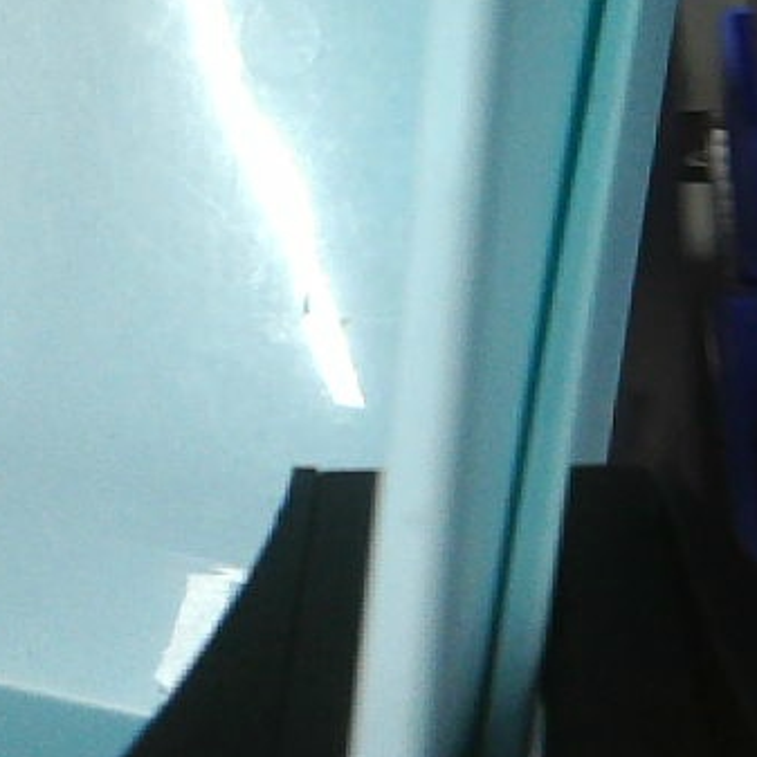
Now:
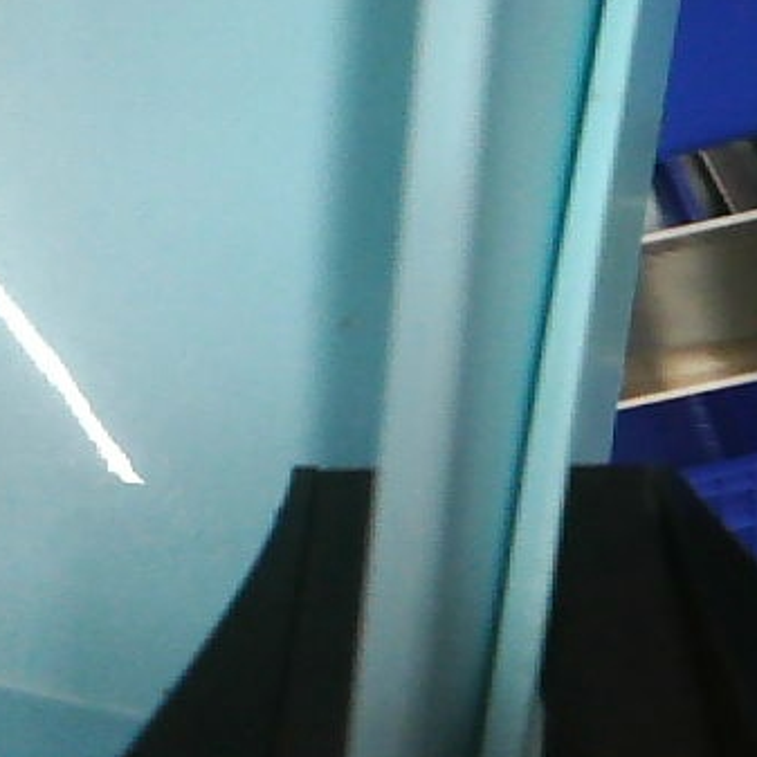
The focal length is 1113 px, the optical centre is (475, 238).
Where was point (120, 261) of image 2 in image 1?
[116, 252]
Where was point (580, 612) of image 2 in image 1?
on the gripper
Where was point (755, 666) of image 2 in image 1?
on the gripper
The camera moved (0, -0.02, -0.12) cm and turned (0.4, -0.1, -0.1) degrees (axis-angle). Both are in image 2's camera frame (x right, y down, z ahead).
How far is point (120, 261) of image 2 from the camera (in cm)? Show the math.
In image 1: (116, 252)
Lens distortion: small
With the camera's turn undone = (116, 252) rotated by (-0.4, 0.1, 0.1) degrees = (118, 259)
Disparity in x = 118 - 120 = -2 px, too small to triangulate
Depth by eye ≈ 20.0 cm
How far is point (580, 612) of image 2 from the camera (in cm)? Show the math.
In image 1: it moves with the camera, so can't triangulate
Depth by eye ≈ 8.6 cm
